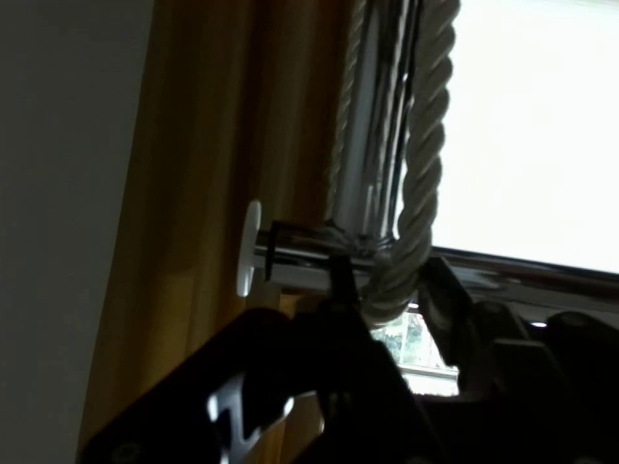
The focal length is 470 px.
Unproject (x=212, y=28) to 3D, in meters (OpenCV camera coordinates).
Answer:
(-0.211, -0.443, 1.027)

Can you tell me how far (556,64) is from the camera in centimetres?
116.6

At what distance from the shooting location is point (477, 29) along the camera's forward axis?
45.96 inches

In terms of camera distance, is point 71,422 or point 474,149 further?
point 474,149

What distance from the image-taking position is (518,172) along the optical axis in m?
1.134

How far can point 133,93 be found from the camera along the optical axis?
3.429ft

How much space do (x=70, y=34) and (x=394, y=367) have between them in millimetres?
1191

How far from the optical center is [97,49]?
1046 millimetres

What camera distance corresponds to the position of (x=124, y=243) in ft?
3.243

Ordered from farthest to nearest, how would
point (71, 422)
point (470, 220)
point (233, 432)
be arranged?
point (470, 220) > point (71, 422) > point (233, 432)

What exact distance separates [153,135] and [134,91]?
12.0 centimetres

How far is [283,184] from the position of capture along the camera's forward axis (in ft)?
3.098

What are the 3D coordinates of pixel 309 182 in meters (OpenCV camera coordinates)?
(0.000, -0.102, 0.978)

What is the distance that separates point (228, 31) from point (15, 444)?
977 mm

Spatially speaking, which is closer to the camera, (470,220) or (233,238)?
(233,238)

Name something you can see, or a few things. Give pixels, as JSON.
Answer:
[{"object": "white cord", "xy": [425, 142]}]

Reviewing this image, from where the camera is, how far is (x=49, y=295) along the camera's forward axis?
100.3cm

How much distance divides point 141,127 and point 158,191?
14.1cm
